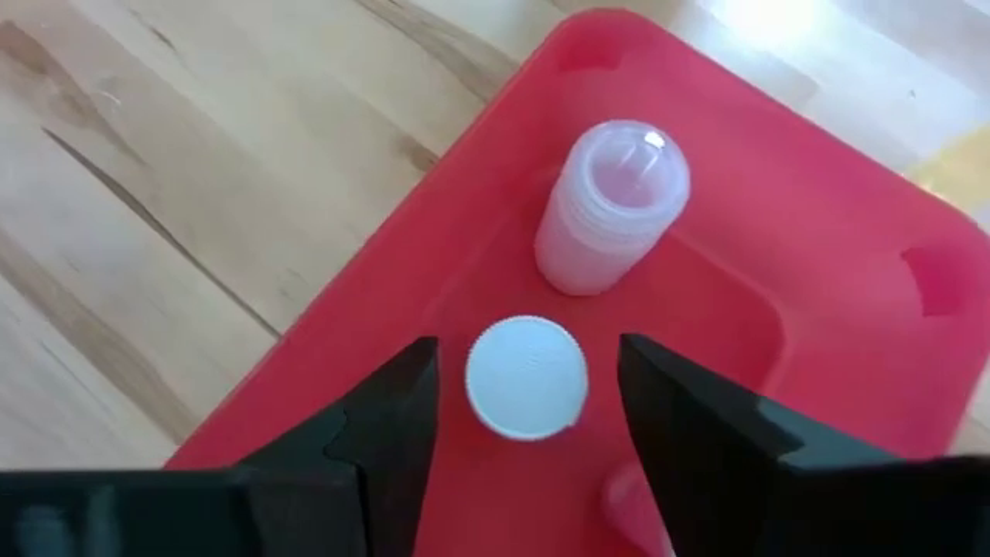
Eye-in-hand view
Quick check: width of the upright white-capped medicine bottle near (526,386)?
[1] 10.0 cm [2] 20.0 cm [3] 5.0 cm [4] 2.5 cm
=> 4
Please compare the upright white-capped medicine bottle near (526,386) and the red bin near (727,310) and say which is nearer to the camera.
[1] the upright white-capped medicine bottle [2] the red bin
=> 1
